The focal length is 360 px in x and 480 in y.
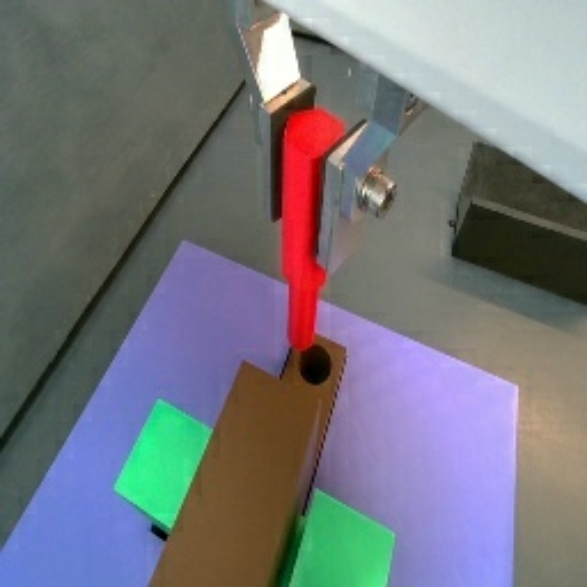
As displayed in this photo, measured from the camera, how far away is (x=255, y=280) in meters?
0.246

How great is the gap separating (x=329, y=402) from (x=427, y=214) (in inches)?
8.52

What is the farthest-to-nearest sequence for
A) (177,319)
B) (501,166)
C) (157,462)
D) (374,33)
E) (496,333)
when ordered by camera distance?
(501,166), (496,333), (177,319), (157,462), (374,33)

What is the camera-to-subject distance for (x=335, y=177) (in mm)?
112

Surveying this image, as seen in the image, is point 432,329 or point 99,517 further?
point 432,329

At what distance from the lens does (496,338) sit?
285 millimetres

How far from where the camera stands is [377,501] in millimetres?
181

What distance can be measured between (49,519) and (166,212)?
0.229m

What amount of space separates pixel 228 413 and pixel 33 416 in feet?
0.728

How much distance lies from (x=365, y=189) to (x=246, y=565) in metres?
0.088

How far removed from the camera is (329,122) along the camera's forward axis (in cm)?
13.2

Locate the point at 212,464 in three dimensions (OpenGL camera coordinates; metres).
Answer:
(-0.023, -0.039, -0.110)

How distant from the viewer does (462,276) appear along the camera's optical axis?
314 mm

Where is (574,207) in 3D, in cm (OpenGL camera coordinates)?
(26.3, 6.1, -32.4)

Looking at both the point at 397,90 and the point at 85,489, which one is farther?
the point at 85,489

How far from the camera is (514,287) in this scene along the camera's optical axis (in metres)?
0.307

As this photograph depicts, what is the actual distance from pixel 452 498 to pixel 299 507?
0.098 metres

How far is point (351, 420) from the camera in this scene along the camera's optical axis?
201mm

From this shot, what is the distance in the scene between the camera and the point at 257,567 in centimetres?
9.8

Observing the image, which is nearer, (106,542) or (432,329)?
(106,542)

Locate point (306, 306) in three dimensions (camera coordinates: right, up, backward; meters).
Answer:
(0.009, -0.004, -0.172)

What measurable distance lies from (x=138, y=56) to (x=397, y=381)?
13.08 inches

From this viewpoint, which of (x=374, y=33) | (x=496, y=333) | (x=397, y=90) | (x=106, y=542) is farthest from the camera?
(x=496, y=333)
